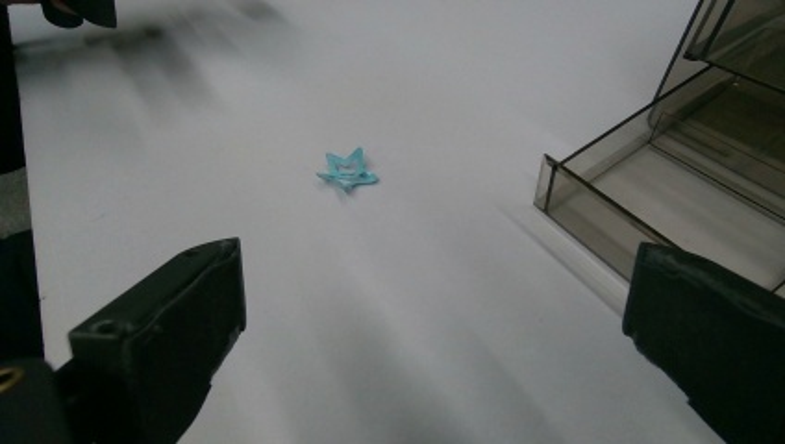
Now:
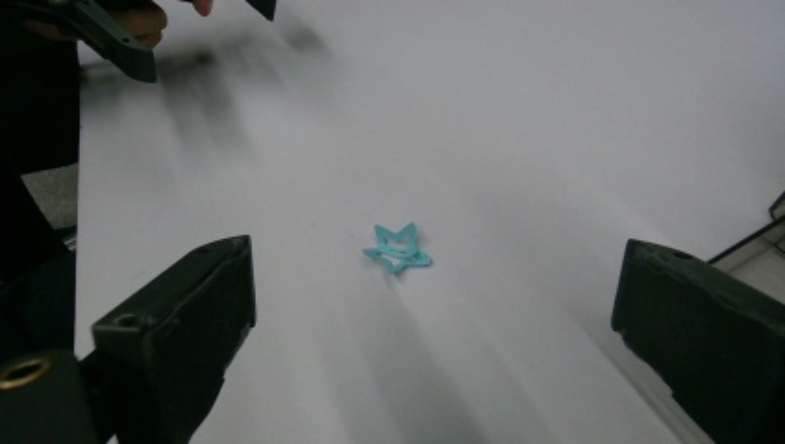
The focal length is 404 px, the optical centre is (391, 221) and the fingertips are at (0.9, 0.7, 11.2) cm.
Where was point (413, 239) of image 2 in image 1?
[361, 162]
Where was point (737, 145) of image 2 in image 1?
[624, 78]
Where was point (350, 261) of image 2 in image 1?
[306, 186]
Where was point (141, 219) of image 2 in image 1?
[99, 170]
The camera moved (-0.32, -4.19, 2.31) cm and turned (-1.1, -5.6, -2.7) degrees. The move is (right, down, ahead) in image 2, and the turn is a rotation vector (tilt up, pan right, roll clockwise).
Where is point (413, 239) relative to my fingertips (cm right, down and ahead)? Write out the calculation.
Same point in image 1: (361, 162)
Lens distortion: small
With the camera's turn undone = (361, 162) rotated by (1.1, 5.6, 2.7) degrees = (403, 154)
Parallax in y = 154 - 239 = -85 px
Pixels from centre = 154 - 221 = -67 px
Depth = (focal length * move down - pixels from centre * move ahead) / parallax = (404 * (-4.19) - (-67) * 2.31) / (-85) = (-1692.76 - (-154.77)) / (-85) = -1537.99 / (-85) = 18.1 cm
Right of the camera = (x - centre x) * depth / focal length = (413 - 391) * 18.1 / 404 = 1.0 cm
Down from the camera = (y - centre y) * depth / focal length = (239 - 221) * 18.1 / 404 = 0.8 cm
Offset = (right, down, depth) - fingertips = (1.0, 0.8, 18.1) - (0.9, 0.7, 11.2) = (0.1, 0.1, 6.9) cm
Between the fingers? no
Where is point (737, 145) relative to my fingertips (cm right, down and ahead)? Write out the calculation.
Same point in image 1: (624, 78)
Lens distortion: small
With the camera's turn undone = (624, 78) rotated by (1.1, 5.6, 2.7) degrees = (689, 72)
Parallax in y = 72 - 145 = -73 px
Pixels from centre = 72 - 221 = -149 px
Depth = (focal length * move down - pixels from centre * move ahead) / parallax = (404 * (-4.19) - (-149) * 2.31) / (-73) = (-1692.76 - (-344.19)) / (-73) = -1348.57 / (-73) = 18.5 cm
Right of the camera ≈ 16.0 cm
Down from the camera ≈ -3.5 cm
Offset = (right, down, depth) - fingertips = (16.0, -3.5, 18.5) - (0.9, 0.7, 11.2) = (15.1, -4.2, 7.3) cm
Between the fingers? no
